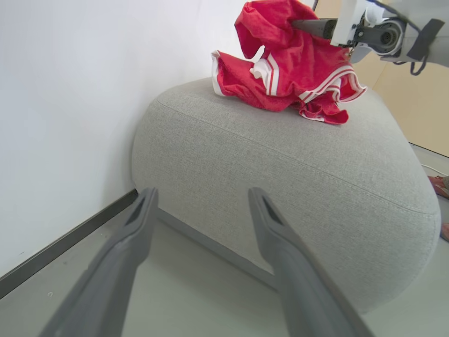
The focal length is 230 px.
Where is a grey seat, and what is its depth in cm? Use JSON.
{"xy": [339, 174], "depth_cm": 33.2}
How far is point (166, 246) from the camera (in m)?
0.560
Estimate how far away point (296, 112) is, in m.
0.418
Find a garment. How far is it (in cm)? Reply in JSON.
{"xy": [302, 76], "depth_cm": 38.2}
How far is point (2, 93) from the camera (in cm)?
27.8
